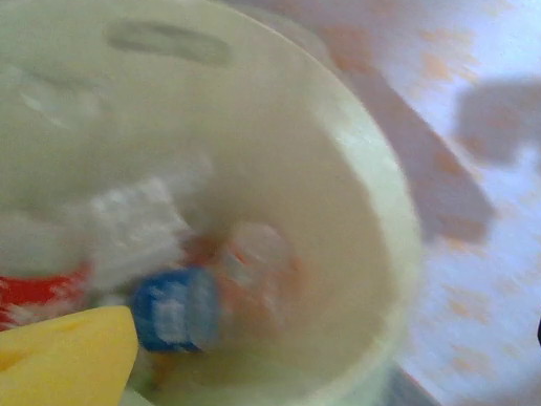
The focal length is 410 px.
<question>As the picture shows it, must the blue-capped bottle near (174, 310) be moved right or left so that it lines up with the unmoving gripper?</question>
<answer>right</answer>
<question>Could you check if the blue-capped bottle near (174, 310) is to the left or right of the red-labelled bottle near (31, 294) in this image?</question>
<answer>right</answer>
<question>Keeping the camera still, which direction would the bin near (379, 187) have to move to be centred left-to-right in the image? Answer left or right.</question>
<answer>left</answer>
<question>Quick one: in the image, is the blue-capped bottle near (174, 310) down or up from the bin near (379, 187)?</question>
<answer>down</answer>
<question>Down or up in the picture: which way must the bin near (379, 187) go to end up at the red-labelled bottle near (31, 294)?</question>
<answer>down</answer>
